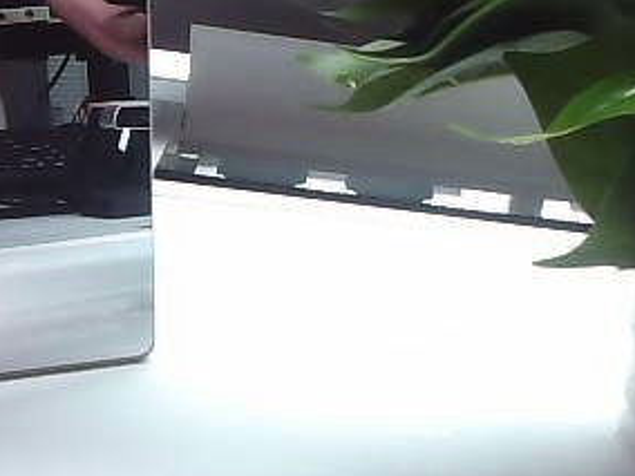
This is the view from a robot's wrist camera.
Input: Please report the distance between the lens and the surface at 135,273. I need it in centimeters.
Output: 39.1 centimeters
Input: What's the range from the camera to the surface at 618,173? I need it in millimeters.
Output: 244 millimeters
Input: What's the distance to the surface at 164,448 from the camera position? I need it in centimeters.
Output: 36.0 centimeters
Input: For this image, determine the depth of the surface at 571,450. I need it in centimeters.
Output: 37.3 centimeters
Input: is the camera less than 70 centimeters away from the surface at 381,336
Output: yes
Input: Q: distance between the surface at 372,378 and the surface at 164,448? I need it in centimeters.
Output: 8.8 centimeters
